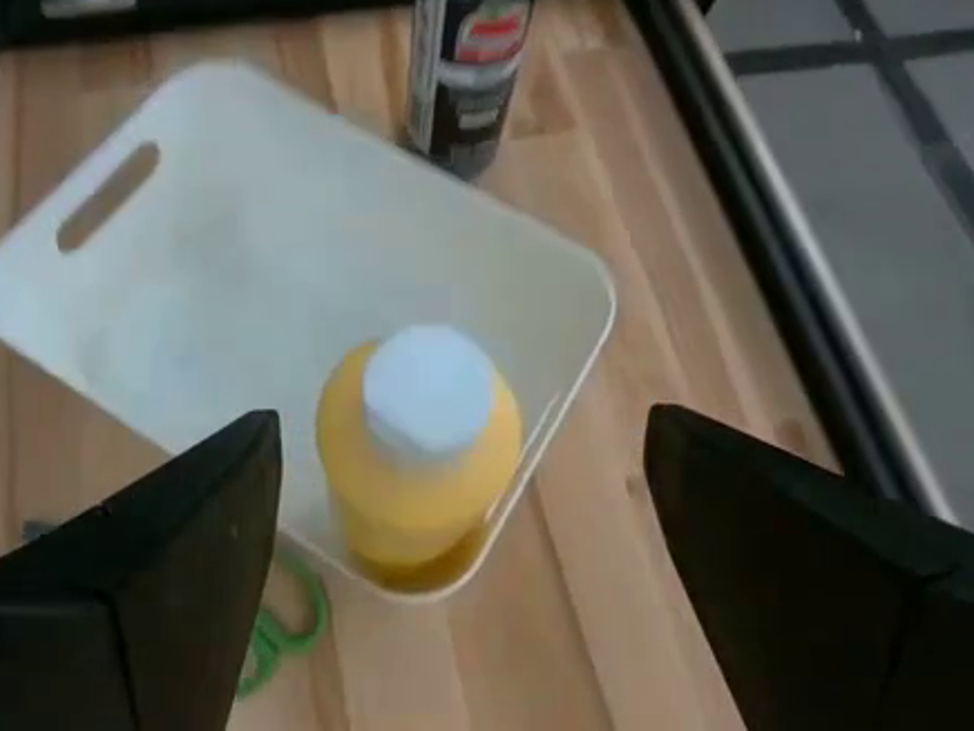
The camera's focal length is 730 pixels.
- Tool tip up/down in camera frame to the yellow-orange squeeze bottle located at [414, 463]: down
- fingertips to the white tray located at [237, 262] along approach axis (m): 0.239
- the yellow-orange squeeze bottle located at [414, 463] horizontal side vs hand: left
- fingertip plane to the yellow-orange squeeze bottle located at [414, 463] (m): 0.044
- lateral correction for the white tray located at [237, 262]: left
